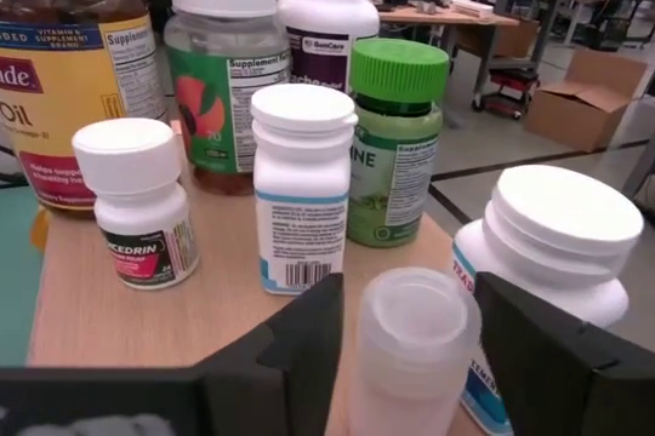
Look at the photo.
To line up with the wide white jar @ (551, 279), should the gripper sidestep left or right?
Right

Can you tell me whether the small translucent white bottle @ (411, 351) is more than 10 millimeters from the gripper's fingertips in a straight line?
Yes

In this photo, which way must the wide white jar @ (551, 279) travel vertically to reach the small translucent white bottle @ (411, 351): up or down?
Down

